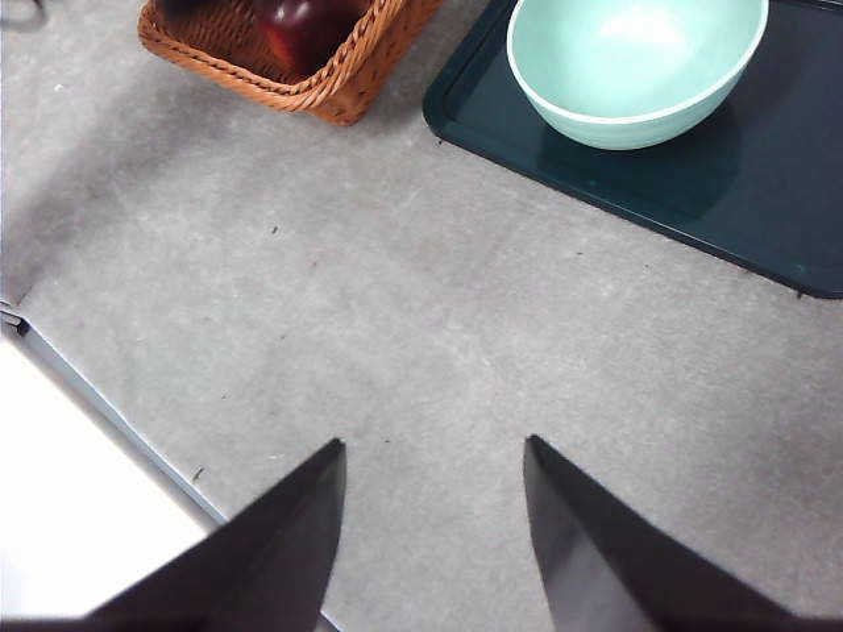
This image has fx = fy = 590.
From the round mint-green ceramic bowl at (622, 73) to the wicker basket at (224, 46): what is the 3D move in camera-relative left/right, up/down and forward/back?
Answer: Left 26.2 centimetres, then up 6.1 centimetres, then forward 10.2 centimetres.
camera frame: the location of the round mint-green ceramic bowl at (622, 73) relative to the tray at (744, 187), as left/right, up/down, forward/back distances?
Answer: Left 4.9 centimetres, then up 7.4 centimetres, then forward 4.0 centimetres.
